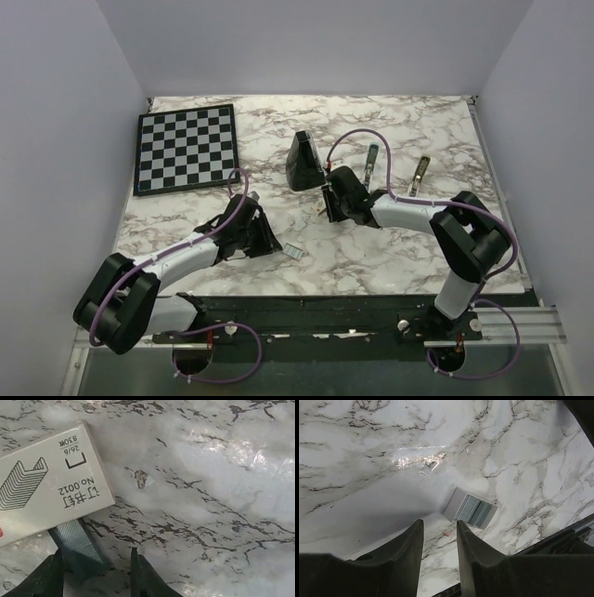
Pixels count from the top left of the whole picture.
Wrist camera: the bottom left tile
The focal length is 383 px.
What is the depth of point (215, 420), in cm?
14.1
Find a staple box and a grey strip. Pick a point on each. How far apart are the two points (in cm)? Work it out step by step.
Staple box: at (31, 492), depth: about 13.5 cm
Grey strip: at (79, 548), depth: about 15.0 cm
Gap in the image plane: about 2.6 cm
Depth gap = 15.0 - 13.5 = 1.5 cm
Distance = sqrt(gap in the image plane^2 + depth gap^2) = sqrt(2.6^2 + 1.5^2) = 3.0 cm
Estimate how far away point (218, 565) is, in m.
0.15
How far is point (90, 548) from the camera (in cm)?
15.0
